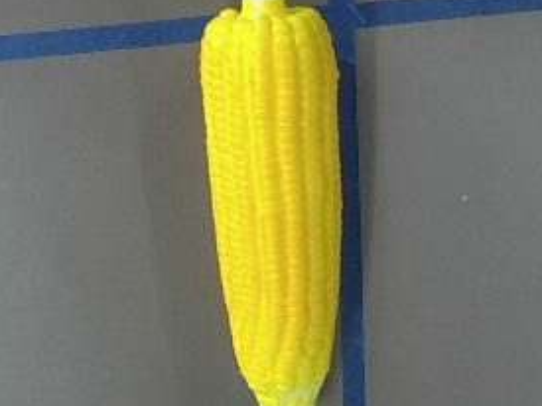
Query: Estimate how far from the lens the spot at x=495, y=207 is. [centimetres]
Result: 39.7cm
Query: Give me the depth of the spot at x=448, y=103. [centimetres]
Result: 38.0cm
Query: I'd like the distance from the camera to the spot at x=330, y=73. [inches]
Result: 12.9in
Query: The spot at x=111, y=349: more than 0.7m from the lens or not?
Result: no
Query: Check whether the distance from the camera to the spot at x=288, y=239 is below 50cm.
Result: yes
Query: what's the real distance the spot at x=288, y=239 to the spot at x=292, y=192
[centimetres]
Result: 1.8cm
